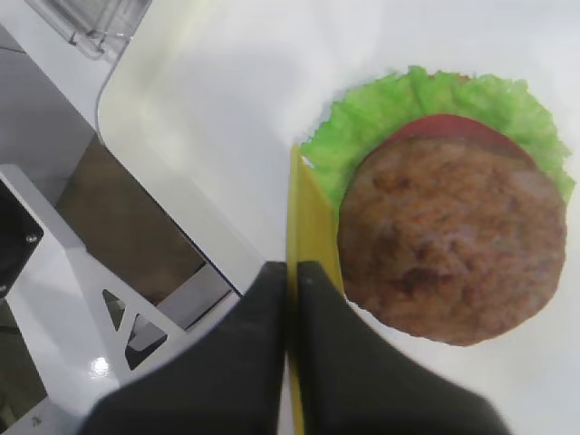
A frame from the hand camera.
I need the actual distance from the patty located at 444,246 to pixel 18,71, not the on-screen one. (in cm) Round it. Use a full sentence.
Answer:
The vector from the patty located at 444,246 to pixel 18,71 has a length of 122 centimeters.
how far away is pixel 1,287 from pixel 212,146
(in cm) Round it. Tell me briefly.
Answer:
Going straight from pixel 212,146 to pixel 1,287 covers 31 centimeters.
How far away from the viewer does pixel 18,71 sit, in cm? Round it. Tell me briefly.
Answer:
The camera sees pixel 18,71 at a depth of 109 centimeters.
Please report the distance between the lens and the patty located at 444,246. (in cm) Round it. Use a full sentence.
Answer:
The picture puts the patty located at 444,246 at a depth of 18 centimeters.
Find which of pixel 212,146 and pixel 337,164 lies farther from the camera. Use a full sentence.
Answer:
Seen from the camera, of pixel 212,146 and pixel 337,164 the further one is pixel 212,146.
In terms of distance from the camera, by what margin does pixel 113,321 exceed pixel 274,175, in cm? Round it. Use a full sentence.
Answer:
From the camera, pixel 113,321 is more distant than pixel 274,175 by 24 centimeters.
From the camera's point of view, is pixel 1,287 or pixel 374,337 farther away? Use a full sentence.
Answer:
Comparing pixel 1,287 and pixel 374,337, the more distant object is pixel 1,287.
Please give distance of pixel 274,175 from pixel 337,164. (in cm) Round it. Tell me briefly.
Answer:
Pixel 274,175 and pixel 337,164 sit about 5 centimeters from each other.
